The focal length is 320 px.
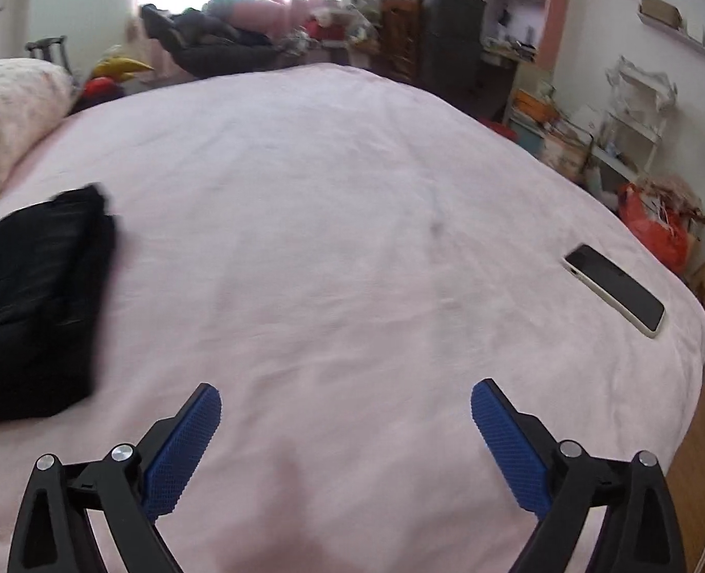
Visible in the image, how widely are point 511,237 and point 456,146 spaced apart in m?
0.257

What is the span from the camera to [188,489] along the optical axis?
118 millimetres

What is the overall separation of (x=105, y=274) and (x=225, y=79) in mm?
974

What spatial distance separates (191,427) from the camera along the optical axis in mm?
84

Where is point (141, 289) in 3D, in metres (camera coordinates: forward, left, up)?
(0.209, 0.164, -0.001)

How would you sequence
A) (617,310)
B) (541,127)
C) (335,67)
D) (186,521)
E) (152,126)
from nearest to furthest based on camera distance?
(186,521), (617,310), (152,126), (335,67), (541,127)

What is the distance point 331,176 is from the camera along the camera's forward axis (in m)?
0.357

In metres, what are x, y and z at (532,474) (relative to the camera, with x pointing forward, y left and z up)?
(0.062, -0.047, -0.048)

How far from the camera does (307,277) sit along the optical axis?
0.765ft

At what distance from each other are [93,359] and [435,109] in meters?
0.774

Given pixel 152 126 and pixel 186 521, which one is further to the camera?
pixel 152 126

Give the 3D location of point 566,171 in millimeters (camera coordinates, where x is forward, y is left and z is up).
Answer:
(1257, -1078, 585)

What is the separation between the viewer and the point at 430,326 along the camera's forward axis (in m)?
0.211

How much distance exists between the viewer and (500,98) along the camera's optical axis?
1863mm

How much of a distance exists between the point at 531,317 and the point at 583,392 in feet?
0.249

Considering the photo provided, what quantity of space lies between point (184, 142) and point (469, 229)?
0.456 m

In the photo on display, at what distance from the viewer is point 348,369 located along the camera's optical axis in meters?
0.181

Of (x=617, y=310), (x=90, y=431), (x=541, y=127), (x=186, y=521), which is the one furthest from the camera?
(x=541, y=127)

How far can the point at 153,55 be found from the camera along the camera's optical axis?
1393mm

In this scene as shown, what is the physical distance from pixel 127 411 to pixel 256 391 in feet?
0.276

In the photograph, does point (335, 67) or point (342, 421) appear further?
point (335, 67)

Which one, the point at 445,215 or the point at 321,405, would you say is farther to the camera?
the point at 445,215

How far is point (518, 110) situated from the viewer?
1.602 m
